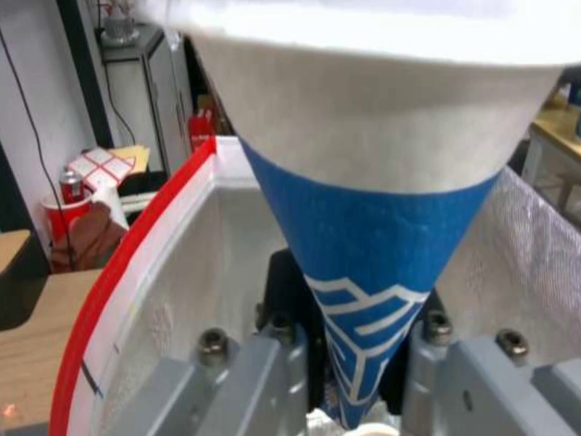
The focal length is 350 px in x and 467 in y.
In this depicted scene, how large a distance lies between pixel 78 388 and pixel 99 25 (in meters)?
1.665

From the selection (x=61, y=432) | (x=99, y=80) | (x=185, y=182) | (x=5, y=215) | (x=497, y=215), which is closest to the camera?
(x=61, y=432)

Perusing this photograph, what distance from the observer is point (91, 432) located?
0.520 ft

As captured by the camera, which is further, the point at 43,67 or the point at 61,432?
the point at 43,67

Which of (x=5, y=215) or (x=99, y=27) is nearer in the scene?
(x=5, y=215)

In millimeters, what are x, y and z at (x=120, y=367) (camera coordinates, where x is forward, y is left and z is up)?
(183, 87, -58)

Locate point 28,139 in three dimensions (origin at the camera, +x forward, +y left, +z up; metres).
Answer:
(0.870, 0.620, 0.139)

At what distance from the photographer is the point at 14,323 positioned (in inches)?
22.39

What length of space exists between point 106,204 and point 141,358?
0.933 metres

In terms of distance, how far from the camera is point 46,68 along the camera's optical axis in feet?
3.122

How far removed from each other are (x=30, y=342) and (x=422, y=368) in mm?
639

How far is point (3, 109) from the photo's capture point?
0.784 metres

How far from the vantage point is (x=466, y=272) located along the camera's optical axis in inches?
11.62

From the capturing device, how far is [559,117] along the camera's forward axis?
3.688 feet

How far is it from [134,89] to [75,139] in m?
0.513

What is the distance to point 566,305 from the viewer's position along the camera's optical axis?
20.6cm

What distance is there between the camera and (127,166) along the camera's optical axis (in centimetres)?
113.9

